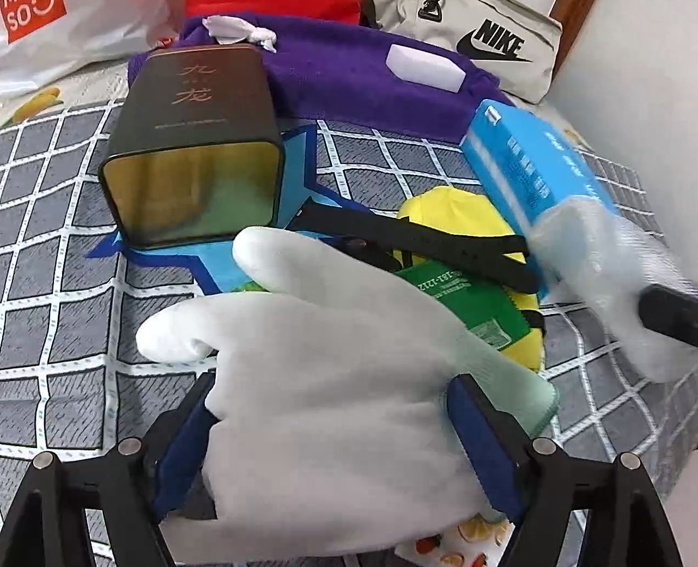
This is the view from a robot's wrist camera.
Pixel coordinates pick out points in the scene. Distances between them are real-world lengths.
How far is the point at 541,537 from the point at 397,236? ~5.6 in
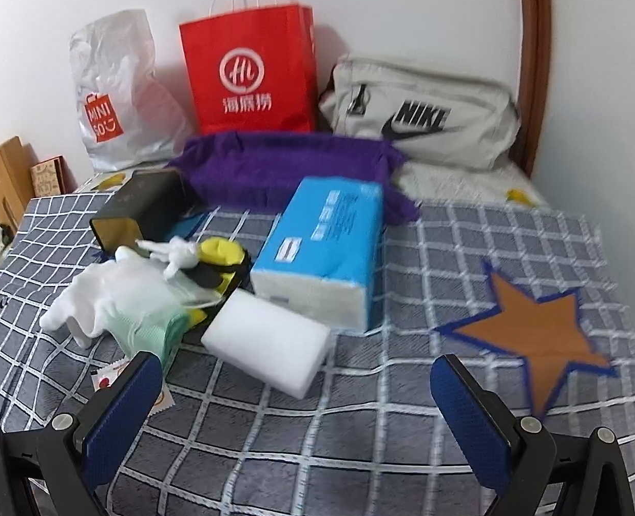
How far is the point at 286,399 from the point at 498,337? ~7.1 in
